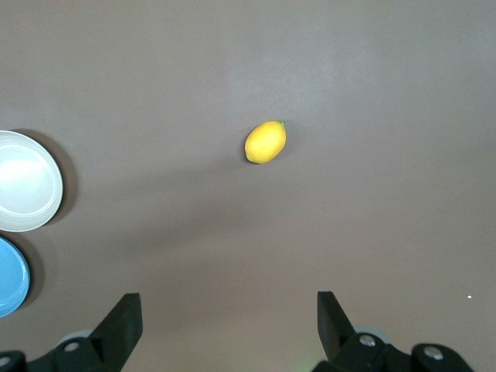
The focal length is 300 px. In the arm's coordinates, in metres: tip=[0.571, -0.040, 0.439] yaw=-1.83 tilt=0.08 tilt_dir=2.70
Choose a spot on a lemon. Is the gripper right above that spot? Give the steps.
Lemon: pixel (266, 142)
Spot straight below the gripper: (245, 175)
Gap right in the picture ≈ 0.038 m
Gap up in the picture ≈ 0.066 m
Picture right, in the arm's axes = (cos(yaw), sin(yaw)) = (cos(-1.83), sin(-1.83)) = (-0.256, -0.967)
Picture up, in the arm's axes = (-sin(yaw), cos(yaw)) = (0.967, -0.256)
Move = gap right × picture right + gap up × picture up = 0.038 × (-0.256, -0.967) + 0.066 × (0.967, -0.256) = (0.054, -0.054) m
New position = tip + move = (0.571, -0.040) + (0.054, -0.054) = (0.625, -0.094) m
Length of the move = √(0.054² + (-0.054)²) = 0.076 m
Lined up (within 0.02 m)? 0.076 ≥ 0.02, so no
